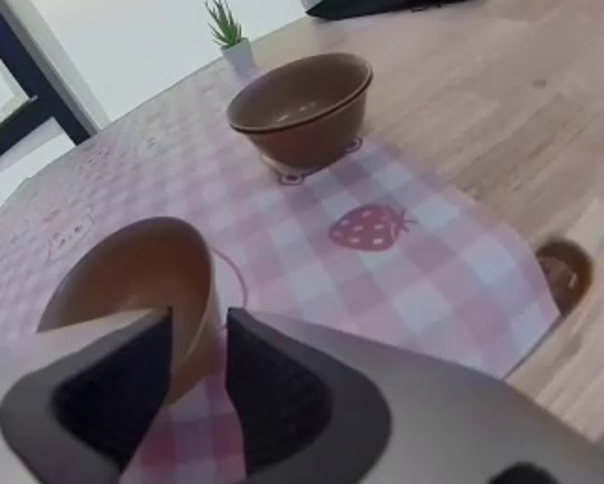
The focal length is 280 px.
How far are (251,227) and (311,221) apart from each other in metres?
0.043

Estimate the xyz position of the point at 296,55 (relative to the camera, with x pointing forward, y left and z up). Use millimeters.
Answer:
(406, -8, 301)

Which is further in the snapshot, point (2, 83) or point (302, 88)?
point (2, 83)

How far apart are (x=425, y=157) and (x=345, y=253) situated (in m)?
0.090

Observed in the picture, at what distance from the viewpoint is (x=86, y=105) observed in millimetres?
772

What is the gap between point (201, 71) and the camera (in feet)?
1.832

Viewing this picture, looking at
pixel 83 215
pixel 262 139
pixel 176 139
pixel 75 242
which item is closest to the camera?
pixel 262 139

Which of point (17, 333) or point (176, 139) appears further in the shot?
point (176, 139)

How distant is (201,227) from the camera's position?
0.712 feet

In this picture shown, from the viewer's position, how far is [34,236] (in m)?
0.301

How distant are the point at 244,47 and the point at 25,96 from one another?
949 mm

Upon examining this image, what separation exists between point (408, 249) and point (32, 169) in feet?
4.398

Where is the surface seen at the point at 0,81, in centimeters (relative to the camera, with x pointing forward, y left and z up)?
(52.8, 109.1, 55.9)

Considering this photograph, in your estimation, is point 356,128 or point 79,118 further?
point 79,118

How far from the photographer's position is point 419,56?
282 mm

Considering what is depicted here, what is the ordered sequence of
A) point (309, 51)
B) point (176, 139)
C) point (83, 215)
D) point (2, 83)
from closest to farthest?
point (83, 215)
point (176, 139)
point (309, 51)
point (2, 83)

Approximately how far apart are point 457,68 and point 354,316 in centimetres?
25.8

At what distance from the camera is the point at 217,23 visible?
15.52 inches

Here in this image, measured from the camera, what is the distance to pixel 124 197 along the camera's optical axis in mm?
286

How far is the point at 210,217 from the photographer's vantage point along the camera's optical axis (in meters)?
0.221

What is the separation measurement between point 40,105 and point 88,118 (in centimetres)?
19.8

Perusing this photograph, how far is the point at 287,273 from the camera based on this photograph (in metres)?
0.172

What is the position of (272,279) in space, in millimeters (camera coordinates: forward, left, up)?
(172, 17, -22)
